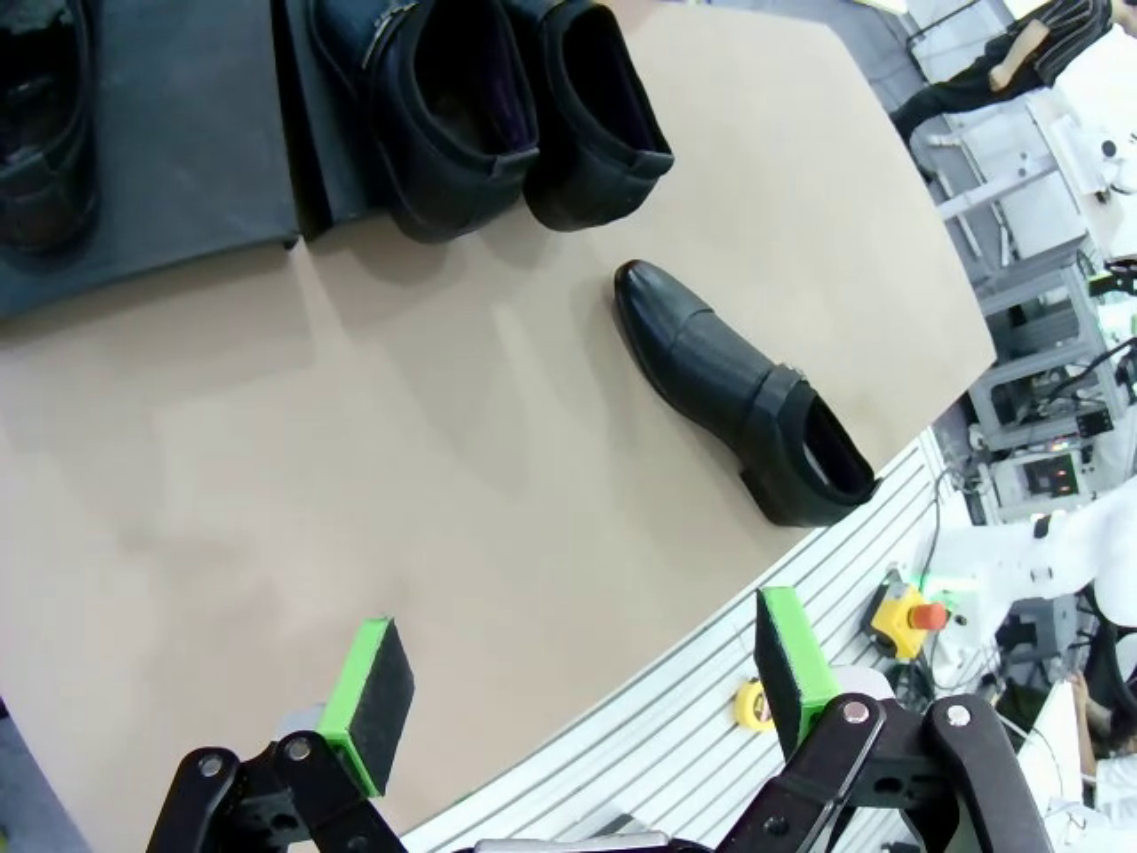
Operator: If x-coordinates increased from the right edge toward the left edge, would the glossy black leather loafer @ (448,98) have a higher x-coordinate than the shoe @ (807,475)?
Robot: yes
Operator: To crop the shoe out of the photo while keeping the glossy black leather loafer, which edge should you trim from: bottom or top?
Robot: bottom
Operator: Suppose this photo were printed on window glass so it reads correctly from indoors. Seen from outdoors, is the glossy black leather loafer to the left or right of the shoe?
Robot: right
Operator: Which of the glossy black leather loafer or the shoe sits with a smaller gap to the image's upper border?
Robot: the glossy black leather loafer
